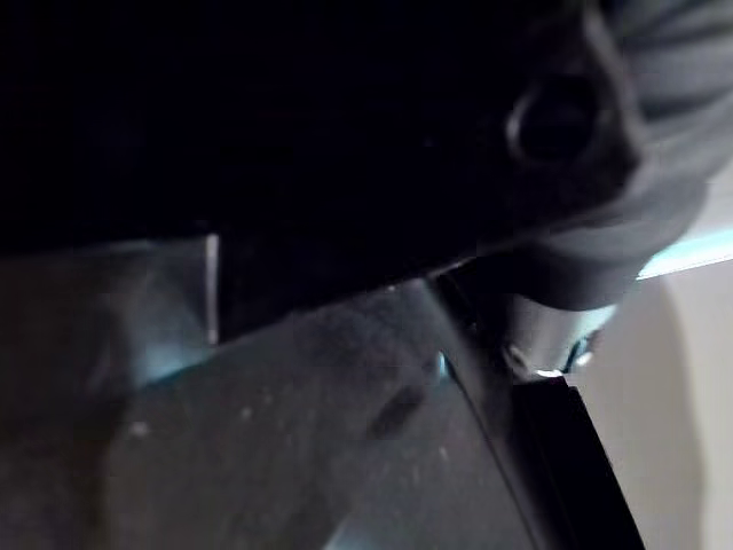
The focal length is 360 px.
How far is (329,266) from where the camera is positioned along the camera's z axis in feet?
0.207

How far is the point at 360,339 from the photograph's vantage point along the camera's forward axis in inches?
2.73

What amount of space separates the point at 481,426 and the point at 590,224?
6.5 centimetres

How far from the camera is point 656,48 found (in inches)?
2.72

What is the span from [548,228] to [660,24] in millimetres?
44

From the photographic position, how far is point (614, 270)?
107 mm

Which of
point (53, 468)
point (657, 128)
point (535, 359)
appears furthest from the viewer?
point (535, 359)

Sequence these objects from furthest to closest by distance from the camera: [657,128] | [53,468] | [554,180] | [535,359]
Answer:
[535,359], [657,128], [554,180], [53,468]

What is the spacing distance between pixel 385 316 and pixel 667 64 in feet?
0.255

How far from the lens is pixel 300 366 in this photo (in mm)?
58

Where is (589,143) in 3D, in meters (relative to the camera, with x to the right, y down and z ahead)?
(0.037, -0.027, 0.062)

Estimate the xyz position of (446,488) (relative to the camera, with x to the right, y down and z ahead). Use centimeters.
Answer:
(1.2, 3.3, 6.1)

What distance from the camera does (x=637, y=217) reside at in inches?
3.81

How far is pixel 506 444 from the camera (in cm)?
7.3

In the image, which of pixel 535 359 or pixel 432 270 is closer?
pixel 432 270

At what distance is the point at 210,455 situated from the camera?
0.043m

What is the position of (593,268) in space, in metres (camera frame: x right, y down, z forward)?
(0.064, -0.008, 0.106)

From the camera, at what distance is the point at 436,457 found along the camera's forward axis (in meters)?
0.064

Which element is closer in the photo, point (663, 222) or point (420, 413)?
point (420, 413)

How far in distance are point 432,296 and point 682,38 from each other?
7.0 centimetres

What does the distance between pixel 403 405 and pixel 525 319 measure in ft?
0.240

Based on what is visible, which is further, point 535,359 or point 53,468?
point 535,359
